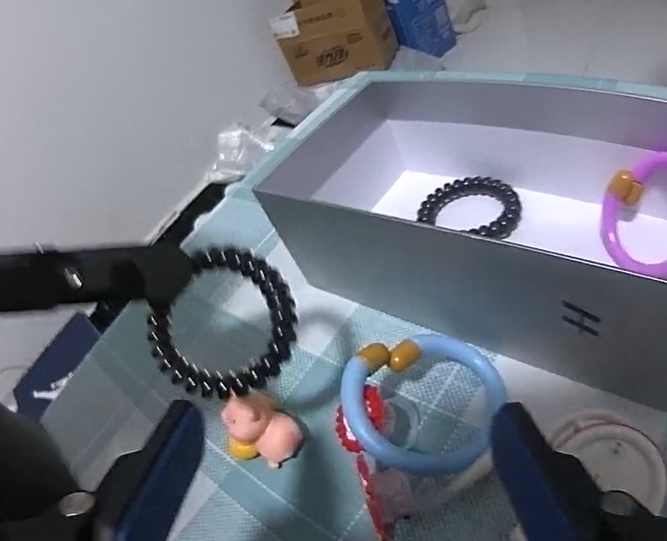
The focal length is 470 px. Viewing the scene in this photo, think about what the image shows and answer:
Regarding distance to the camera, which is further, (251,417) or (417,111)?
(417,111)

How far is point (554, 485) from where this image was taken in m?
0.071

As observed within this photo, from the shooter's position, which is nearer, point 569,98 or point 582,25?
point 569,98

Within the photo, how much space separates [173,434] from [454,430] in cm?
10.4

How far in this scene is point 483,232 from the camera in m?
0.205

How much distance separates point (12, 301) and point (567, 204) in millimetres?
225

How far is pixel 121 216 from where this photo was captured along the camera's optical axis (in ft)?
3.334

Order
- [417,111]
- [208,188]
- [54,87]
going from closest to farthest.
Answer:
1. [417,111]
2. [54,87]
3. [208,188]

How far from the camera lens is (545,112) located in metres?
0.183

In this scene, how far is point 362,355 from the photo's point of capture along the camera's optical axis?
15.0 cm

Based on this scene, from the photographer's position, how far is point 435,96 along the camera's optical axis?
0.712 feet

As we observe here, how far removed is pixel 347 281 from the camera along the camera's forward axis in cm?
20.4

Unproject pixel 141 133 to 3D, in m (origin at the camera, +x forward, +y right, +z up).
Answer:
(0.997, -0.452, 0.324)

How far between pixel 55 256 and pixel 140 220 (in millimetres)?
1022

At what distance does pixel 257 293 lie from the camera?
0.810 ft

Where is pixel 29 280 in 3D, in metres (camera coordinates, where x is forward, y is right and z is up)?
(0.104, -0.080, -0.002)

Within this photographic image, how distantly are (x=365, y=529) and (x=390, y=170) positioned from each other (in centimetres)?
19.1

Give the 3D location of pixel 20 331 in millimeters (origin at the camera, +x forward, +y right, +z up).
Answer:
(846, -687, -128)

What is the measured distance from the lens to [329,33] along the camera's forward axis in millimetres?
1057

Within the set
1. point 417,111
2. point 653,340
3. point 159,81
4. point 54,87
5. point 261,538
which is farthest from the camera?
point 159,81

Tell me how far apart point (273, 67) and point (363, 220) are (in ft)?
3.965

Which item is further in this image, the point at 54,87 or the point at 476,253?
the point at 54,87

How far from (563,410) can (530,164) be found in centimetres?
12.1
